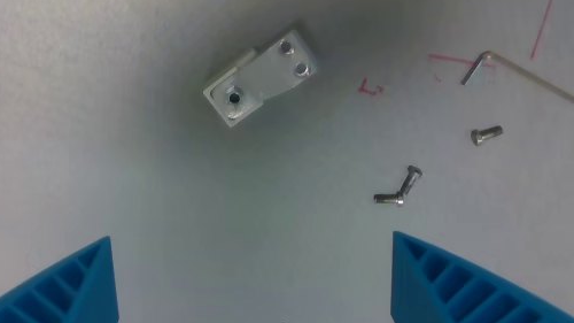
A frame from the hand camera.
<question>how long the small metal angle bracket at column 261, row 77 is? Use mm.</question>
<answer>47 millimeters.</answer>
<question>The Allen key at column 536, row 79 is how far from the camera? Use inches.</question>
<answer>11.9 inches.</answer>
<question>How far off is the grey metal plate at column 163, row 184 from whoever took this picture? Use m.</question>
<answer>0.320 meters.</answer>
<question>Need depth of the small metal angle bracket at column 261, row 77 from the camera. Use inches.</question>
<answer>11.2 inches.</answer>
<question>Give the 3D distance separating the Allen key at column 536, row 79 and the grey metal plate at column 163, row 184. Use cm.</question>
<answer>17.0 centimeters.</answer>
